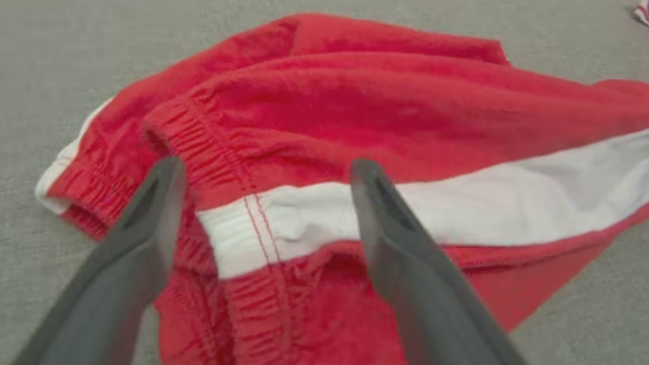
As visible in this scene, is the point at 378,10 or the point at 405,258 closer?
the point at 405,258

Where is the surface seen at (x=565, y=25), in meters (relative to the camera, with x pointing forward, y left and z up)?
(0.354, -0.193, 0.127)

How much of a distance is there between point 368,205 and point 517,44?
28.6 cm

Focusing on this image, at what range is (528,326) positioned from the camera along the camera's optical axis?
0.645 feet

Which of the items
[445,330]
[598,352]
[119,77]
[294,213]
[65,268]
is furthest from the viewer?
[119,77]

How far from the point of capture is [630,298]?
0.707 feet

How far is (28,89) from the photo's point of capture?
0.700ft

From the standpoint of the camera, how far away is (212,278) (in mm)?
148

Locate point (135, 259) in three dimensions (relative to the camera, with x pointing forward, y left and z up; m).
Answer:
(0.073, 0.032, -0.013)

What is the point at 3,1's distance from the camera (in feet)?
0.862

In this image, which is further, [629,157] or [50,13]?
[50,13]

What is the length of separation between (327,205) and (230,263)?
1.43 inches

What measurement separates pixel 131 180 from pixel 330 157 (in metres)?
0.079

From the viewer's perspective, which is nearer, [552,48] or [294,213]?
[294,213]

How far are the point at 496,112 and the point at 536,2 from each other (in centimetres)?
25.3

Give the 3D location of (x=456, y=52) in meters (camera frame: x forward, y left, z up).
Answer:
(0.203, -0.061, 0.061)

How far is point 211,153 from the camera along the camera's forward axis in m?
0.146

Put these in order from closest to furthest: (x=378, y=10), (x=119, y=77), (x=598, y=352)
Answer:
(x=598, y=352), (x=119, y=77), (x=378, y=10)

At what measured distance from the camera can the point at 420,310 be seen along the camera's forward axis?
7.3 cm

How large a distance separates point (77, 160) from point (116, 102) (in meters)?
0.029

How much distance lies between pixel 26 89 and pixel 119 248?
7.71 inches

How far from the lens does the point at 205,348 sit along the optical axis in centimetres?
14.4

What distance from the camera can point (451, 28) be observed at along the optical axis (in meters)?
0.319
